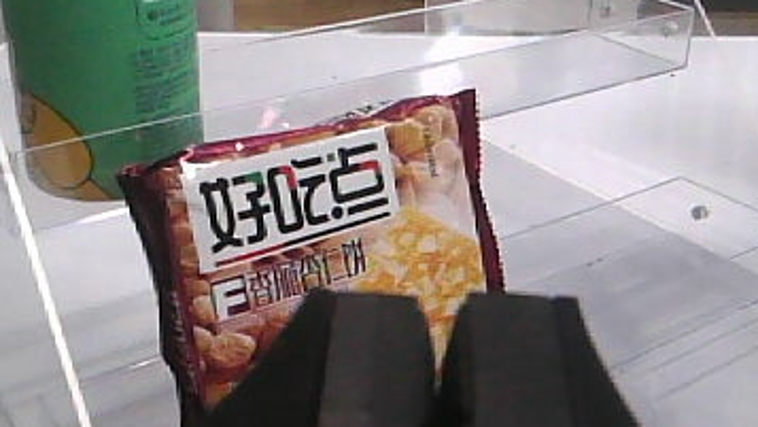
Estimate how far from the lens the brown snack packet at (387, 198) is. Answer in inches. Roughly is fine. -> 15
